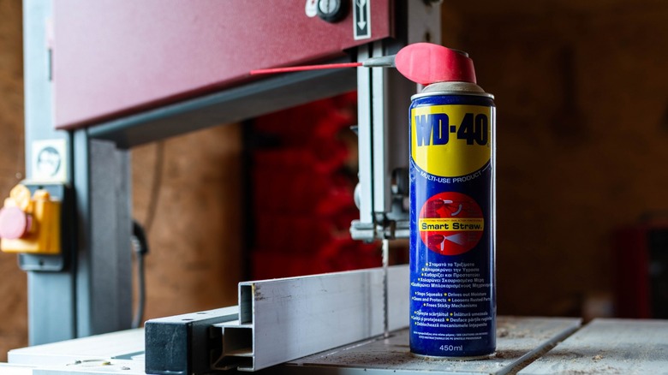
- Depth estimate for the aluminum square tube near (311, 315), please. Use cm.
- I'd say 95.9 centimetres.
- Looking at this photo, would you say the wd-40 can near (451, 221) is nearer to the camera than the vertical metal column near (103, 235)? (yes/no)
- yes
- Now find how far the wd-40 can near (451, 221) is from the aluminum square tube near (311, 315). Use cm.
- Looks like 14.3 centimetres.
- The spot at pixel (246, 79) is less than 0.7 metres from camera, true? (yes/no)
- no
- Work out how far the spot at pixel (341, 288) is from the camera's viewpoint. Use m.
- Somewhere near 1.005 metres.
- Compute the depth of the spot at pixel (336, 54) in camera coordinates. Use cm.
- Around 104.6 centimetres.
